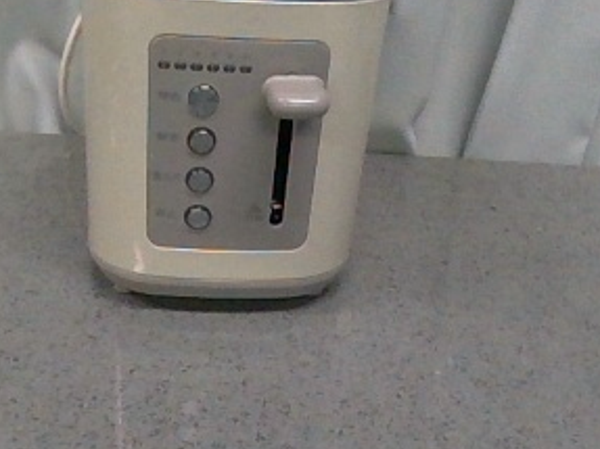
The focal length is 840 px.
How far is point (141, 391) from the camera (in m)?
0.42
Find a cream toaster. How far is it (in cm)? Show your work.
Pixel: (233, 13)
Edge pixels: (84, 93), (371, 101)
Size in the image = sqrt((371 - 84)^2 + (101 - 93)^2) = 287 px
Physical size: about 14.5 cm
Distance = focal length * physical size / size in the image = 840 * 14.5 / 287 = 42.4 cm
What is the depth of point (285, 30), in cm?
39.1
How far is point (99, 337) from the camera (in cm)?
45.9
